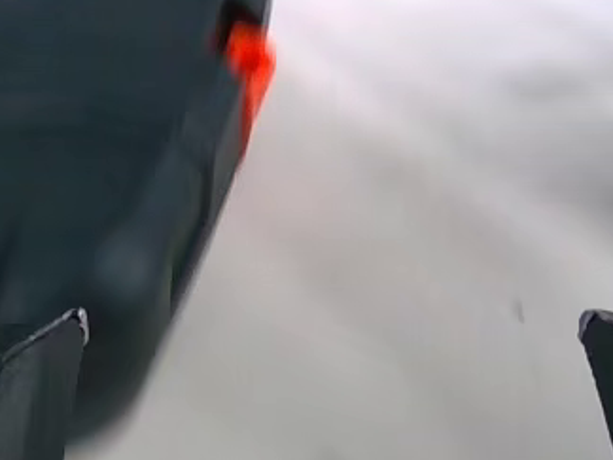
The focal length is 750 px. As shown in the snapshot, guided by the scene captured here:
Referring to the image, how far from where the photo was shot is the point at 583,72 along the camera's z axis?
372 millimetres

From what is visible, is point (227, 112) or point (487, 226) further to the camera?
point (487, 226)

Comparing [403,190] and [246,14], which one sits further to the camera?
[403,190]

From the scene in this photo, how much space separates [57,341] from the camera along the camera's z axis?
0.290 feet

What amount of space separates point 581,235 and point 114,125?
0.181 m

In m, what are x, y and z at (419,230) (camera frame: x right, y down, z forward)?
(0.037, 0.000, 0.254)

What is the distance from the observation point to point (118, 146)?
6.43 inches

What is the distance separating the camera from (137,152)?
0.164m

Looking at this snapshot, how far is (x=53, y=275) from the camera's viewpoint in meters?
0.134

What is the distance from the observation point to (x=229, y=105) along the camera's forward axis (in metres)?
0.190

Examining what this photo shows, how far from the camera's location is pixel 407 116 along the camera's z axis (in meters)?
0.299

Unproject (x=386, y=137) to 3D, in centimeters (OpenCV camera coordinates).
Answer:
(3.0, -3.4, 28.7)

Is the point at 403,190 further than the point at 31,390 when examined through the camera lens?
Yes

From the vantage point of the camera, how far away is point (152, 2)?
0.210 meters

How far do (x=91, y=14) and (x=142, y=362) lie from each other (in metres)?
0.098

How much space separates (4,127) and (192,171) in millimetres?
41

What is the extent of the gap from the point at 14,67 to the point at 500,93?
0.220 meters

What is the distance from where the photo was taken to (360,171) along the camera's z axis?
26.8 centimetres

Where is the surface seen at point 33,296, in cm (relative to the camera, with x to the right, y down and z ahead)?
(-4.9, 1.2, 13.1)

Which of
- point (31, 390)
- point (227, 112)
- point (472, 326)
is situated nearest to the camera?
point (31, 390)

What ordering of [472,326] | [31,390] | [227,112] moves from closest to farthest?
[31,390], [227,112], [472,326]
